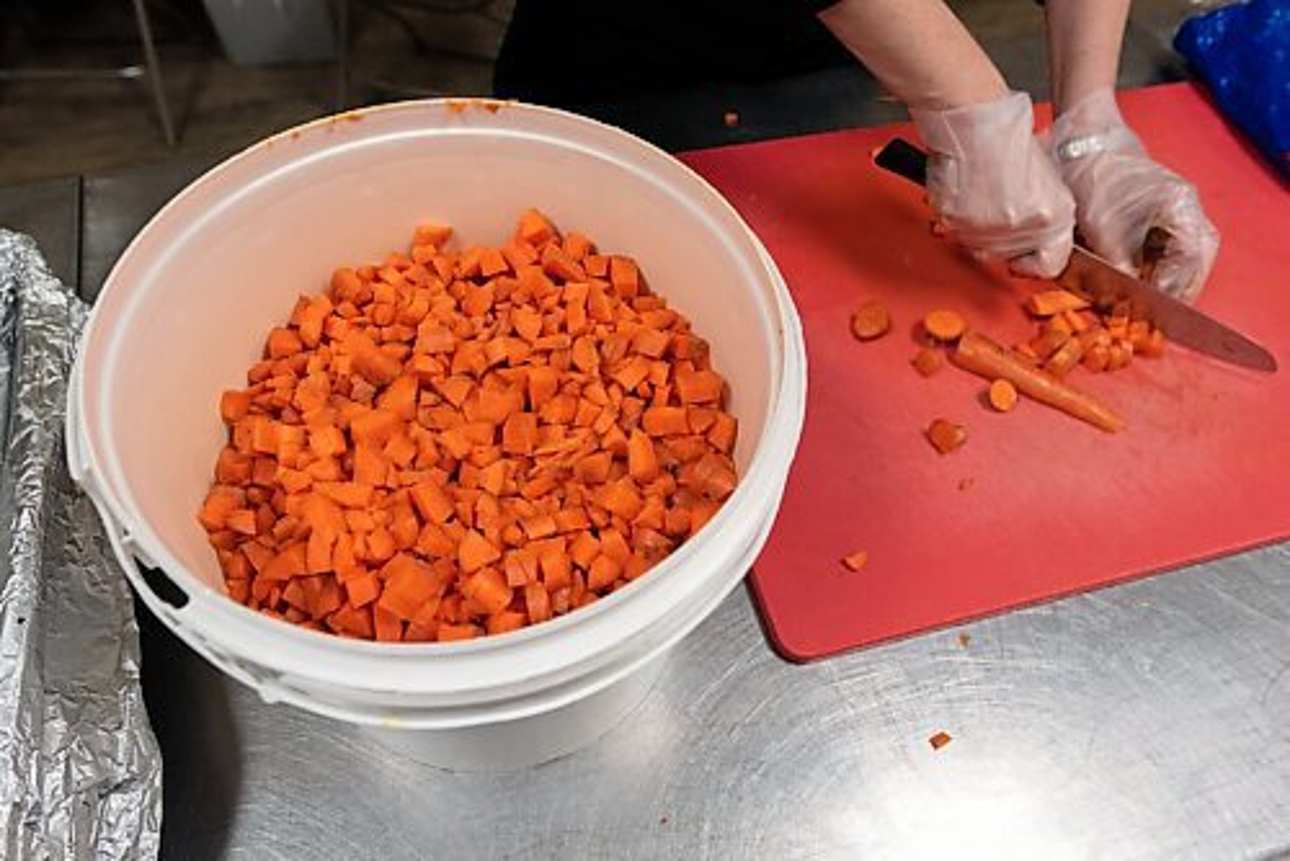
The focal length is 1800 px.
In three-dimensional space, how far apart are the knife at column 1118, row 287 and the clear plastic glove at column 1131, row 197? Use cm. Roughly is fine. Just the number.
7
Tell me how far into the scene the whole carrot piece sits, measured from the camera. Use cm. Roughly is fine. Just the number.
106
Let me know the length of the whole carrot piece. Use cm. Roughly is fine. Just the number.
11
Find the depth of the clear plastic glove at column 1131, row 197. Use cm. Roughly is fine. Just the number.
112
